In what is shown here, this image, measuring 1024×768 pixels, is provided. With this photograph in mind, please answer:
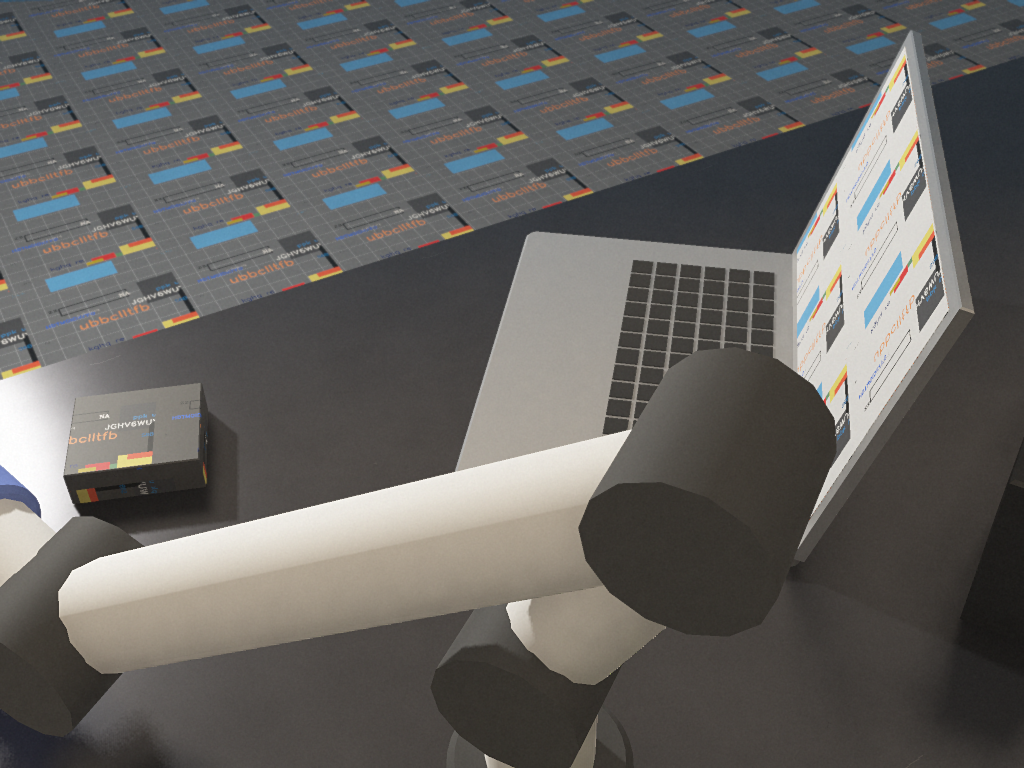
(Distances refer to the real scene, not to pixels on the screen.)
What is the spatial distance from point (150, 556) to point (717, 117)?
7.407 ft

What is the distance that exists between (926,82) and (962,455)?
0.25 metres

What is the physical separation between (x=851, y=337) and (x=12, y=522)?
48.8 centimetres

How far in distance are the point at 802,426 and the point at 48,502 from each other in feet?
1.77

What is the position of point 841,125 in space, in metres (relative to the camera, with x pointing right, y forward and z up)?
(0.315, 1.145, 0.247)

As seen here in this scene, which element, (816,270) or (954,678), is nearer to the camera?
(954,678)

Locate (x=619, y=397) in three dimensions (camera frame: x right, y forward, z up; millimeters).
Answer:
(74, 827, -9)

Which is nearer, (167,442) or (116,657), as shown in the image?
(116,657)

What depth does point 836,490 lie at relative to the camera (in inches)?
26.64

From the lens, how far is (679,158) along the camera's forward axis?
8.099 ft

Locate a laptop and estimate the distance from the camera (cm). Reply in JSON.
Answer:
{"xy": [797, 308], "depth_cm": 88.8}

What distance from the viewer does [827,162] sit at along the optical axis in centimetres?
109.2

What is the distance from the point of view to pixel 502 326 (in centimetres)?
89.0

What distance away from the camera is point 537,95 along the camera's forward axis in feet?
8.82

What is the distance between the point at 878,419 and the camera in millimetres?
647

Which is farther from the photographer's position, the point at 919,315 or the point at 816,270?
the point at 816,270

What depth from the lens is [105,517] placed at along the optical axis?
76.2 centimetres

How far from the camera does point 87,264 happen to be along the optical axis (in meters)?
2.20
